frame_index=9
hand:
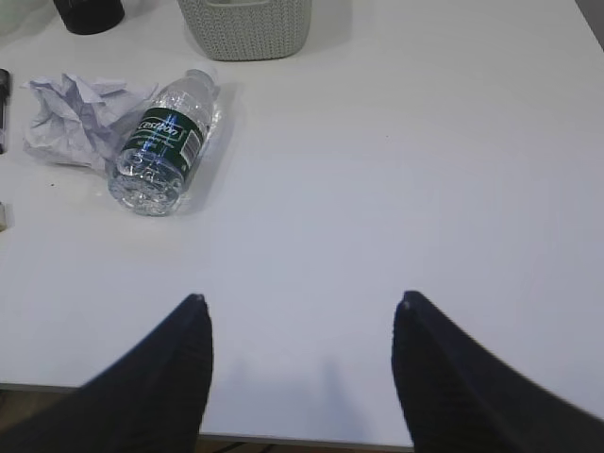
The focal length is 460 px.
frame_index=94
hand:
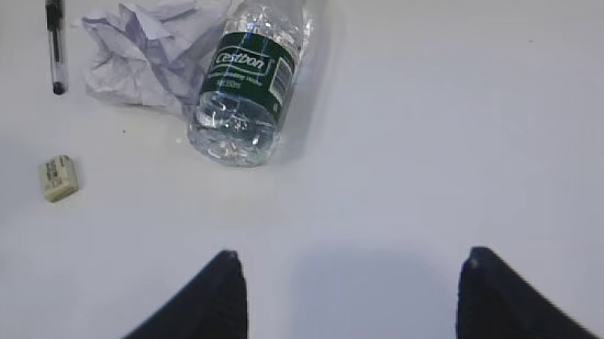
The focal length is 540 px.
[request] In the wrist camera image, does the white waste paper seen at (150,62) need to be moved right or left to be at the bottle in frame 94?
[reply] right
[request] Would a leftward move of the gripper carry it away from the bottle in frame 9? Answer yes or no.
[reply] no
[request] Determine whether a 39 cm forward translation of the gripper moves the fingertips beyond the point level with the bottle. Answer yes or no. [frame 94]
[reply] yes
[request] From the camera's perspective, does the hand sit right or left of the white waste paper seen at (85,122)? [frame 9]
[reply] right
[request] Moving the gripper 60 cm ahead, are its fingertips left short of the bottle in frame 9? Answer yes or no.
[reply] no
